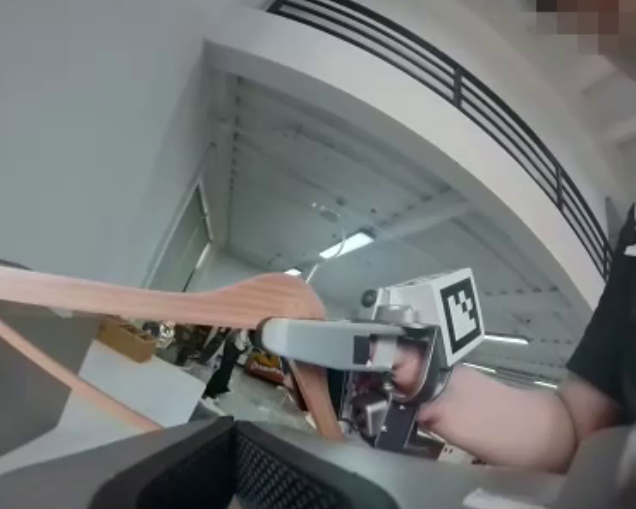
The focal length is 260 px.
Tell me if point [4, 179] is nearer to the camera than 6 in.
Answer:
no
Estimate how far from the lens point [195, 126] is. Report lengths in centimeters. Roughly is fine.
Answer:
It's roughly 171 cm from the lens.
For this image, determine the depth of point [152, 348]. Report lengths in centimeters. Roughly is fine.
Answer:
80 cm from the camera.
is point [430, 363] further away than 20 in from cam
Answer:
no
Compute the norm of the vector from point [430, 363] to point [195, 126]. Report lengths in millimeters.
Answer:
My estimate is 2077 mm.
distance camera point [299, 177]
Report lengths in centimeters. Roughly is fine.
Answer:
About 287 cm from the camera.
